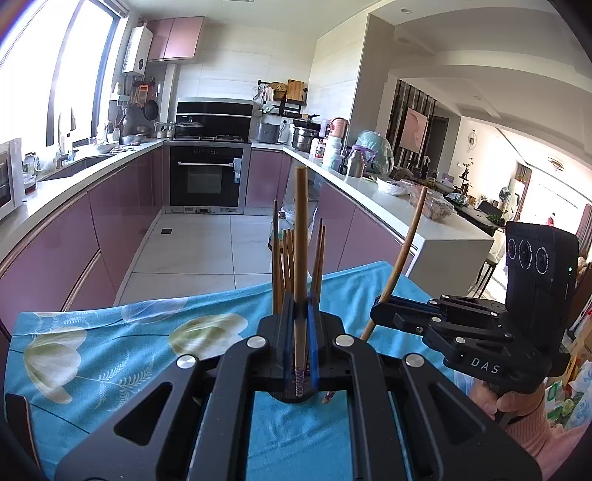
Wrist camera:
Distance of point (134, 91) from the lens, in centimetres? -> About 157.9 centimetres.
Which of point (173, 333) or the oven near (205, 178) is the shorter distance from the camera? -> Point (173, 333).
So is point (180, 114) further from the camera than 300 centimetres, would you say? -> No.
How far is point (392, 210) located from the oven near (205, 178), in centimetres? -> About 191.8 centimetres.
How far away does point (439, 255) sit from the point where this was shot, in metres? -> About 0.671 metres.
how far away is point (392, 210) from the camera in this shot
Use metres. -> About 0.805 metres.
